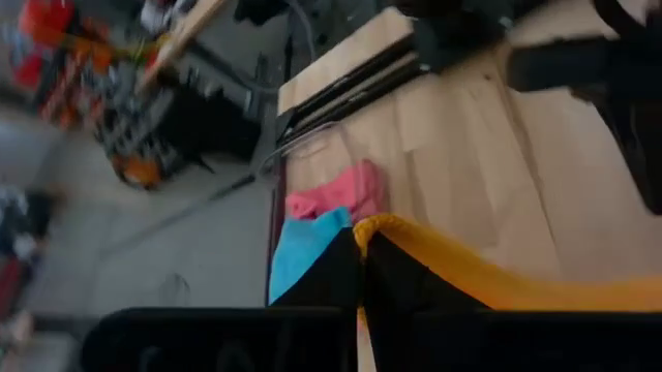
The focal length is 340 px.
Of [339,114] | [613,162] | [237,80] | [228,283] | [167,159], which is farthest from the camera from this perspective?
[167,159]

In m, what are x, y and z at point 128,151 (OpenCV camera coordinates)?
(-1.781, -0.331, 2.889)

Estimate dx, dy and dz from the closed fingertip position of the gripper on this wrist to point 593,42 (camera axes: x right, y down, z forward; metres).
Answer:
(0.108, -0.086, 0.041)

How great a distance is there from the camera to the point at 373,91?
1.780ft

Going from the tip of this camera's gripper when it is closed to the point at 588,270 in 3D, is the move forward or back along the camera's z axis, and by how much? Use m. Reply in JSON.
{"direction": "forward", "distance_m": 0.178}

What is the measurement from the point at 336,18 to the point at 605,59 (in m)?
2.186

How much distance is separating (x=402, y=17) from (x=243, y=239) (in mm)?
1870

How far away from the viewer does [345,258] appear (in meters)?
0.081

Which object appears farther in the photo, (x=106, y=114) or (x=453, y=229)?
(x=106, y=114)

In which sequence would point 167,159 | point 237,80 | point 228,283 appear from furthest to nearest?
1. point 167,159
2. point 237,80
3. point 228,283

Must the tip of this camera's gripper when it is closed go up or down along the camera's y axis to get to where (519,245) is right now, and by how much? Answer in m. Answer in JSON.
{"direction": "down", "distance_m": 0.037}

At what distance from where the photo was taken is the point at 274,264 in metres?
0.406

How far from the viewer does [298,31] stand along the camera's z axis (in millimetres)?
2385

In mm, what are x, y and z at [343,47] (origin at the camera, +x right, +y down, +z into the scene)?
(20, -281, 657)

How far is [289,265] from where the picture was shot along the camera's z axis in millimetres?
390

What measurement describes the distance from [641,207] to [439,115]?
0.779 feet

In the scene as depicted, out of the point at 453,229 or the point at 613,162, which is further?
the point at 453,229

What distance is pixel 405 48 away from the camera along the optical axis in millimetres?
527

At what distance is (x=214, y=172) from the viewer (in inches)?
108.07

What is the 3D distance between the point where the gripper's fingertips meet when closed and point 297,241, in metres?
0.294

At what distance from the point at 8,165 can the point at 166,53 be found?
2651 millimetres

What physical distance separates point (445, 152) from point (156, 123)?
2.168m

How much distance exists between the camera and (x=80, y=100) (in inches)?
98.57

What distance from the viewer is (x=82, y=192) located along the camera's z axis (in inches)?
144.57

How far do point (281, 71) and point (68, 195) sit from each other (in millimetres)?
3000

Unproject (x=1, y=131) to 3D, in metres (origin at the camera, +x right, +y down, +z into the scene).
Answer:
(-3.300, -0.574, 3.298)

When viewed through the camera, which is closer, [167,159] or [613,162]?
[613,162]
